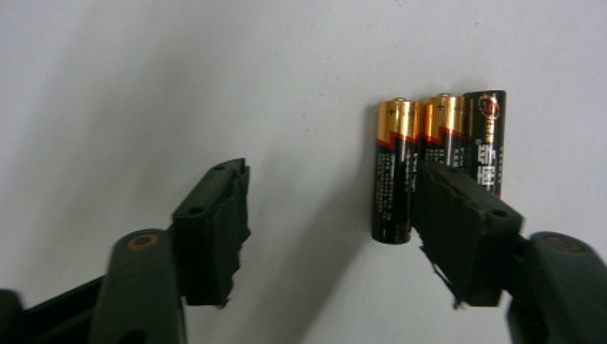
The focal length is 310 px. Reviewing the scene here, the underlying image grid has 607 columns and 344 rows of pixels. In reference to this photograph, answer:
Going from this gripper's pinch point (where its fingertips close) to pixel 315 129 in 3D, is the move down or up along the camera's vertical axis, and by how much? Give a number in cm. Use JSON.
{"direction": "up", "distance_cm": 2.3}

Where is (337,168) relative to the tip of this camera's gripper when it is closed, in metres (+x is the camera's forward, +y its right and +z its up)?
(0.003, 0.003, 0.009)

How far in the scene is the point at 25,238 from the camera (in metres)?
0.114

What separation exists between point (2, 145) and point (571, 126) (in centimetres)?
21.1

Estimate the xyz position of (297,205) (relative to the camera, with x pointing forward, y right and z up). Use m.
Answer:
(0.118, -0.002, -0.013)

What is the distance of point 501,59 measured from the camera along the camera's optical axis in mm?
114

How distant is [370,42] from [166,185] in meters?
0.090

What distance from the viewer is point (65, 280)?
0.117 metres

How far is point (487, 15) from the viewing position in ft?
0.367

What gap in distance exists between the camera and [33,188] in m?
0.112

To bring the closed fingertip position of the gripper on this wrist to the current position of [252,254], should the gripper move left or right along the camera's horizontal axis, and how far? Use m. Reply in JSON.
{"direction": "left", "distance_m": 0.029}

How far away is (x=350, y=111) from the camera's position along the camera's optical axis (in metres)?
0.114

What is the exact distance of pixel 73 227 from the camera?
115 millimetres

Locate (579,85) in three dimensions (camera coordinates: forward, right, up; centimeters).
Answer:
(11.7, 10.5, 3.3)

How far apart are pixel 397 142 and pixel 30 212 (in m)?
0.135

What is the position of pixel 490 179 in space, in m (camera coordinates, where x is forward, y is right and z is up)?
(0.108, 0.065, -0.003)

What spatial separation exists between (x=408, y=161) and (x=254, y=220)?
0.199 feet

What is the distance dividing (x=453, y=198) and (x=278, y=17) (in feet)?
0.270

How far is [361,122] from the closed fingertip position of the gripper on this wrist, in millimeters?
28

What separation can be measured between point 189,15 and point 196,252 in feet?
0.272

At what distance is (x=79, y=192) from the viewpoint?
113mm

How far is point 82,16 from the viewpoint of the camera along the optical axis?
10.5cm
